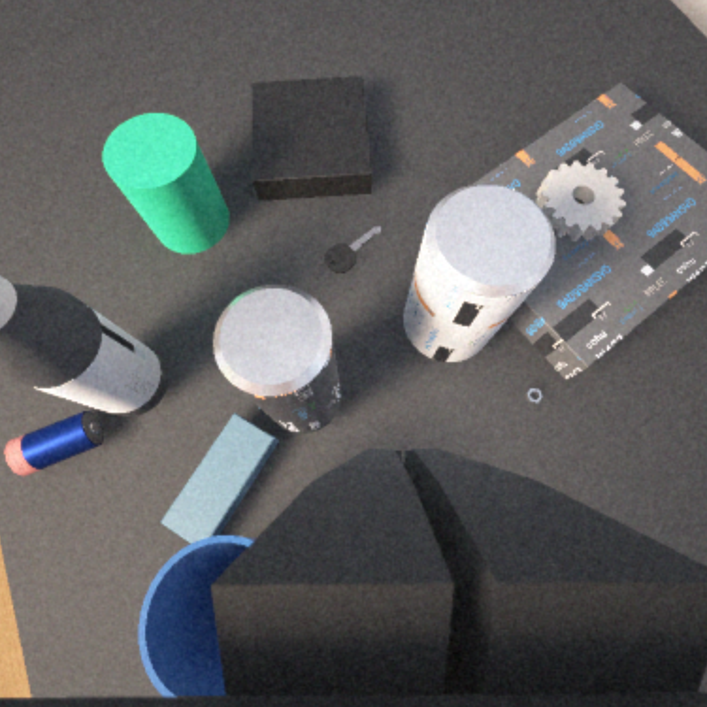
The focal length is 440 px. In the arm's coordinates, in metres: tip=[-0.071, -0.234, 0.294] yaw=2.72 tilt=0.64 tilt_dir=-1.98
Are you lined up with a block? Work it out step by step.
Block: at (221, 481)
Going straight down, the gripper lands at: (369, 489)
Gap right in the picture ≈ -0.096 m
Gap up in the picture ≈ 0.005 m
Picture right, in the arm's axes = (cos(yaw), sin(yaw)) = (cos(2.72), sin(2.72)) = (-0.912, 0.409)
Picture up, in the arm's axes = (-sin(yaw), cos(yaw)) = (-0.409, -0.912)
Move = gap right × picture right + gap up × picture up = -0.096 × (-0.912, 0.409) + 0.005 × (-0.409, -0.912) = (0.086, -0.044) m
Goal = tip + move = (-0.071, -0.234) + (0.086, -0.044) = (0.015, -0.278) m
Length of the move = √(0.086² + (-0.044)²) = 0.097 m
Lined up (within 0.02 m)? 0.097 ≥ 0.02, so no
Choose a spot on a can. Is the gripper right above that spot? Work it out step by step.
Can: at (281, 355)
Going straight down, the gripper lands at: (369, 489)
Gap right in the picture ≈ -0.040 m
Gap up in the picture ≈ 0.054 m
Picture right, in the arm's axes = (cos(yaw), sin(yaw)) = (cos(2.72), sin(2.72)) = (-0.912, 0.409)
Picture up, in the arm's axes = (-sin(yaw), cos(yaw)) = (-0.409, -0.912)
Move = gap right × picture right + gap up × picture up = -0.040 × (-0.912, 0.409) + 0.054 × (-0.409, -0.912) = (0.014, -0.066) m
Goal = tip + move = (-0.071, -0.234) + (0.014, -0.066) = (-0.057, -0.300) m
Length of the move = √(0.014² + (-0.066)²) = 0.067 m
Lined up (within 0.02 m)? 0.067 ≥ 0.02, so no
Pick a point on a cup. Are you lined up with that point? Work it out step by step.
Cup: at (187, 619)
Going straight down, the gripper lands at: (369, 489)
Gap right in the picture ≈ -0.097 m
Gap up in the picture ≈ -0.064 m
Picture right, in the arm's axes = (cos(yaw), sin(yaw)) = (cos(2.72), sin(2.72)) = (-0.912, 0.409)
Picture up, in the arm's axes = (-sin(yaw), cos(yaw)) = (-0.409, -0.912)
Move = gap right × picture right + gap up × picture up = -0.097 × (-0.912, 0.409) + (-0.064) × (-0.409, -0.912) = (0.115, 0.019) m
Goal = tip + move = (-0.071, -0.234) + (0.115, 0.019) = (0.044, -0.215) m
Length of the move = √(0.115² + 0.019²) = 0.117 m
Lined up (within 0.02 m)? 0.117 ≥ 0.02, so no
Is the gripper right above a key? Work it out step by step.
Key: at (347, 253)
Going straight down, the gripper lands at: (369, 489)
Gap right in the picture ≈ -0.014 m
Gap up in the picture ≈ 0.180 m
Picture right, in the arm's axes = (cos(yaw), sin(yaw)) = (cos(2.72), sin(2.72)) = (-0.912, 0.409)
Picture up, in the arm's axes = (-sin(yaw), cos(yaw)) = (-0.409, -0.912)
Move = gap right × picture right + gap up × picture up = -0.014 × (-0.912, 0.409) + 0.180 × (-0.409, -0.912) = (-0.061, -0.170) m
Goal = tip + move = (-0.071, -0.234) + (-0.061, -0.170) = (-0.132, -0.404) m
Length of the move = √((-0.061)² + (-0.170)²) = 0.181 m
Lined up (within 0.02 m)? 0.181 ≥ 0.02, so no
